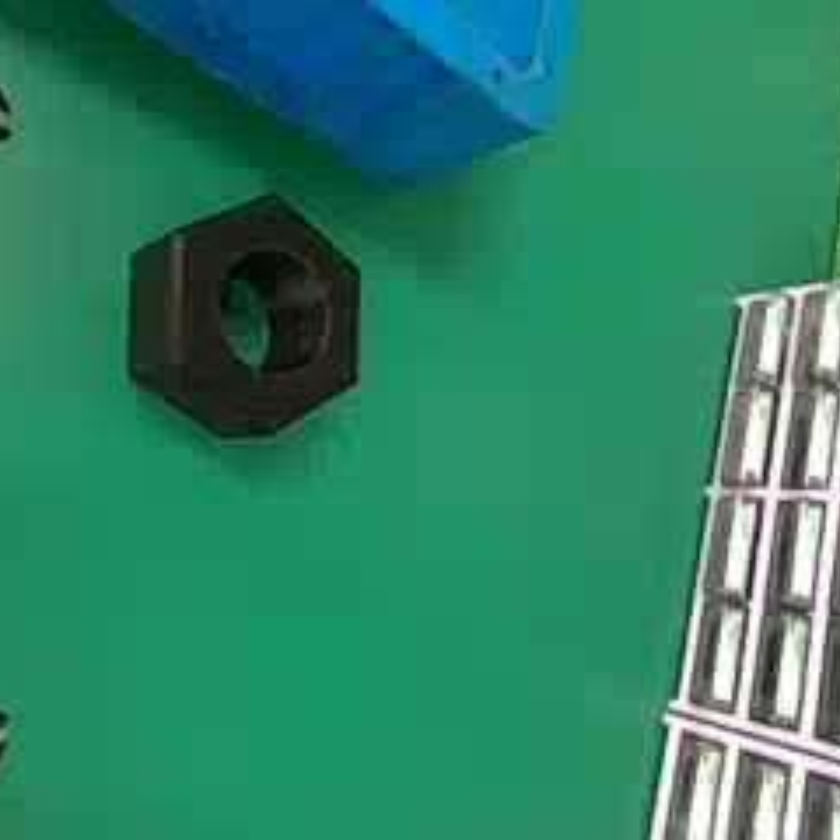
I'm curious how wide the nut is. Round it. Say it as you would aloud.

Nine centimetres

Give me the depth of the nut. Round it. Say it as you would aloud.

Twenty-eight centimetres

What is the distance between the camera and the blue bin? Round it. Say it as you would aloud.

Thirty-two centimetres

